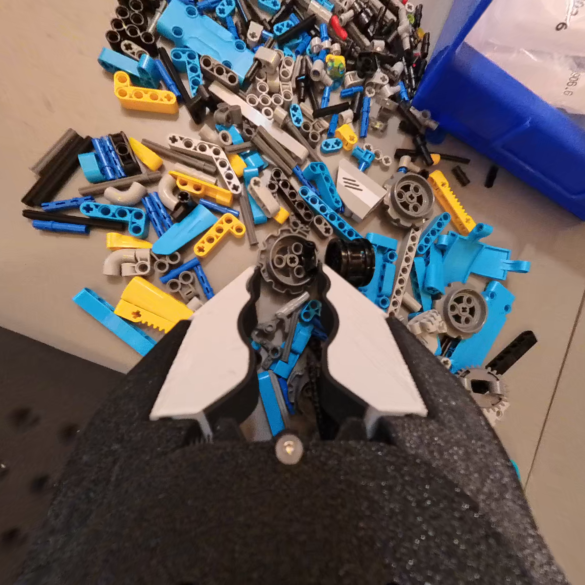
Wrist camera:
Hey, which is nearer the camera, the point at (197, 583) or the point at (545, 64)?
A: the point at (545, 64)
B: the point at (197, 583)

B

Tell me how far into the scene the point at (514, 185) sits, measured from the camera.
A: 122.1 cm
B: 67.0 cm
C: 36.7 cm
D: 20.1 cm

D

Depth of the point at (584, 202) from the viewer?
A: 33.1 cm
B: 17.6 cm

B

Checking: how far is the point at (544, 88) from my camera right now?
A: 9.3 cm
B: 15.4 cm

B

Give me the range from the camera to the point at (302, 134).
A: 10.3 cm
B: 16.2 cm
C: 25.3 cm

B

